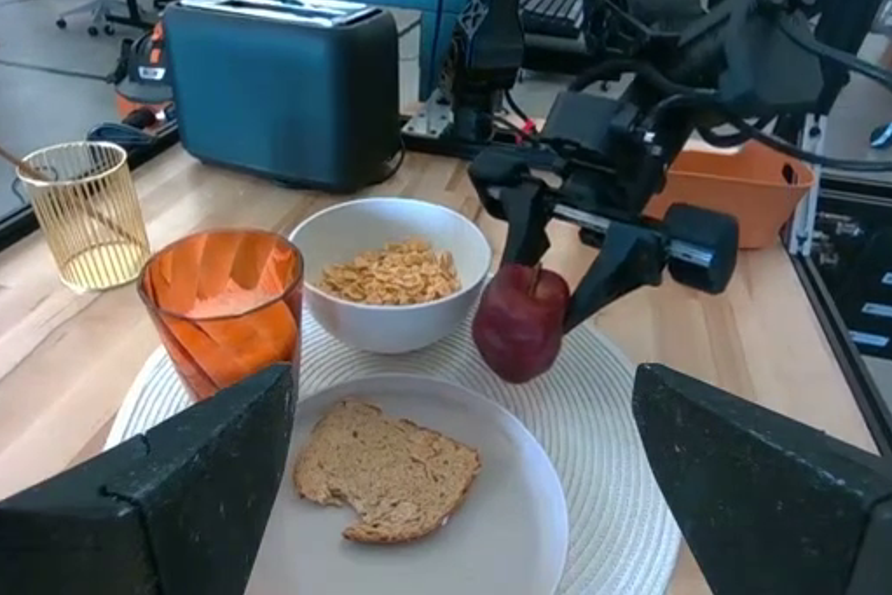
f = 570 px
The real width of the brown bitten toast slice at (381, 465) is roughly 9 cm.
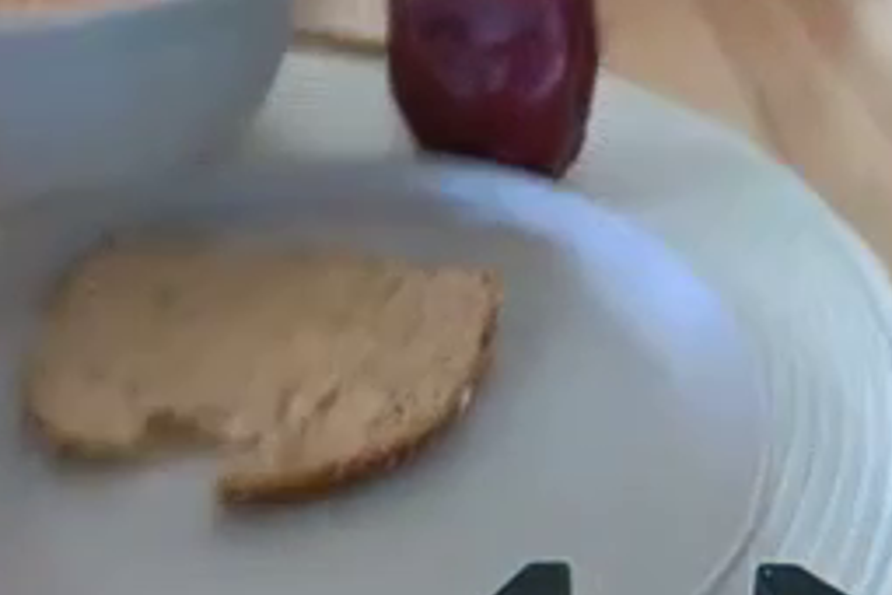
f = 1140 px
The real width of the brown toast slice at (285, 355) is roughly 10 cm.
